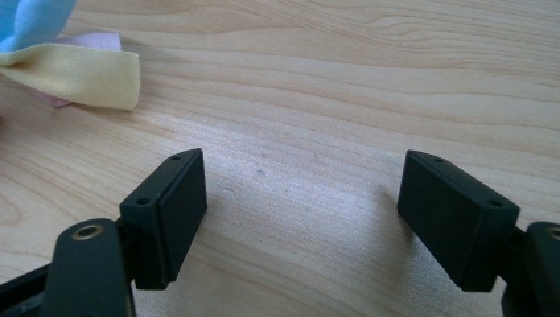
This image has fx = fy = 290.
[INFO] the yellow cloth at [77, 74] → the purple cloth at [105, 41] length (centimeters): 1.9
